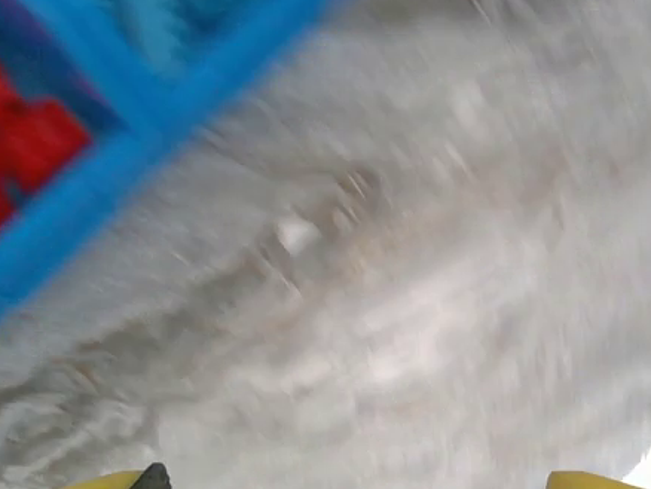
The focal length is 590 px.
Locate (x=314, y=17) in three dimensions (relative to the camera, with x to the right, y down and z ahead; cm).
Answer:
(-0.6, -12.8, 33.9)

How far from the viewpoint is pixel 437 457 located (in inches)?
11.51

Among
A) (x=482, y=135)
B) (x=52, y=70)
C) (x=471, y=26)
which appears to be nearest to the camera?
(x=52, y=70)

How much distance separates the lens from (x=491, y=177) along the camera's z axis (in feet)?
1.122

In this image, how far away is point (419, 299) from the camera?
12.55 inches

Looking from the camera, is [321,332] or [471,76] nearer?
[321,332]

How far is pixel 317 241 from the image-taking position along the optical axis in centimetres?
32.9

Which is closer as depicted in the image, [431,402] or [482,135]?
[431,402]

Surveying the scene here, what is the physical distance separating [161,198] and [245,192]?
4.8cm

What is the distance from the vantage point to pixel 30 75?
33.6 cm

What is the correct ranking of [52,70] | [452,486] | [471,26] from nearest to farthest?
[452,486], [52,70], [471,26]

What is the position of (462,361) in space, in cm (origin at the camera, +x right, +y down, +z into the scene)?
(7.4, 6.3, 30.8)

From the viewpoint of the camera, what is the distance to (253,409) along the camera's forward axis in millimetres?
300

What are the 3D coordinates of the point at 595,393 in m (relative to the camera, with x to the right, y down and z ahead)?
(0.145, 0.080, 0.302)

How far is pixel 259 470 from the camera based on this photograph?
11.44 inches

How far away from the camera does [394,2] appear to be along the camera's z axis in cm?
38.0

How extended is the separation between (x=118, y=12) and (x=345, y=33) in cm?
13.4

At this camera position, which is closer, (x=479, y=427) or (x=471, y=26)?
(x=479, y=427)

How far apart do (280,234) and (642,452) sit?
8.94 inches

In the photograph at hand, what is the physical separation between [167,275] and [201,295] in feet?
0.073

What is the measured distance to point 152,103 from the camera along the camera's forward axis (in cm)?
28.4

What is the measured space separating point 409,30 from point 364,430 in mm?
245

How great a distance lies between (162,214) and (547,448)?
9.63 inches
